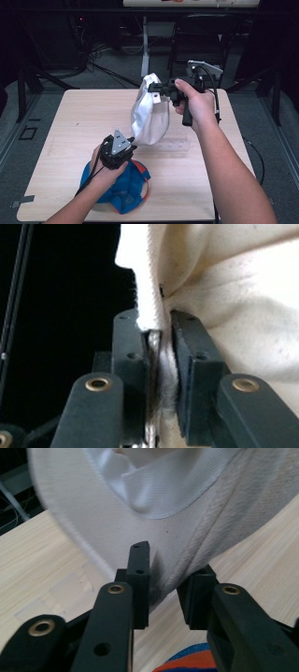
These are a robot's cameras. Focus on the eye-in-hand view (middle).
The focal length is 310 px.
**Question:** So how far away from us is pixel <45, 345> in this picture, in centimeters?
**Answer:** 119.1cm.

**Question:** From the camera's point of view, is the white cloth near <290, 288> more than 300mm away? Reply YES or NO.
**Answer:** NO.

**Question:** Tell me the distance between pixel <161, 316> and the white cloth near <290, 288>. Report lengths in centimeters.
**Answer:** 7.7cm.

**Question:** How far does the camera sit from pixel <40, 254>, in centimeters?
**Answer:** 111.7cm.

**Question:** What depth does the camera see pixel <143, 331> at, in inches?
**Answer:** 3.8in.

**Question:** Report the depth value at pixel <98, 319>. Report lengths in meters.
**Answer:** 1.270m.

